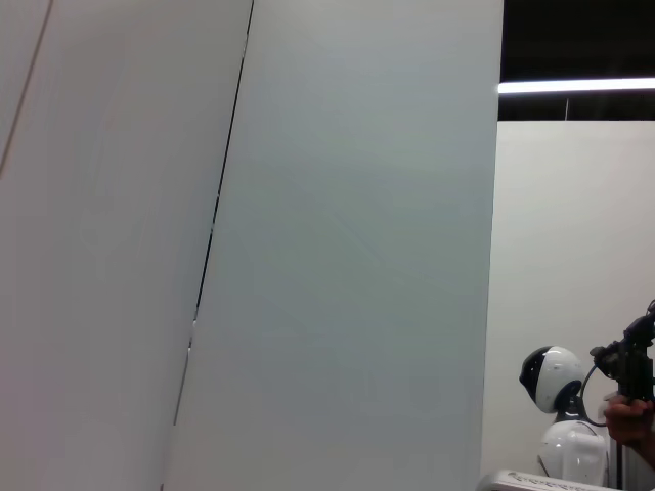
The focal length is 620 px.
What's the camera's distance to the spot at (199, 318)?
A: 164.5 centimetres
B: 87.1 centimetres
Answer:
B: 87.1 centimetres
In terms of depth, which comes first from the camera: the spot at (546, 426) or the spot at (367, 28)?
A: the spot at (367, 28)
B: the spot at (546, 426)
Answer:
A: the spot at (367, 28)
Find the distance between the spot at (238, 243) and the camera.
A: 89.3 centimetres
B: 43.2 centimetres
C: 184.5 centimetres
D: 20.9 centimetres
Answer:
A: 89.3 centimetres
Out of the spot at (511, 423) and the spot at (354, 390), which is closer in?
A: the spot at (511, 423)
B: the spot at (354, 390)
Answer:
B: the spot at (354, 390)
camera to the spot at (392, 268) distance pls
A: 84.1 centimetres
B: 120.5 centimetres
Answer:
A: 84.1 centimetres
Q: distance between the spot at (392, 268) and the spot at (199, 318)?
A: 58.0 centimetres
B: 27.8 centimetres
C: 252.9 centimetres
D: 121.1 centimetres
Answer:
B: 27.8 centimetres
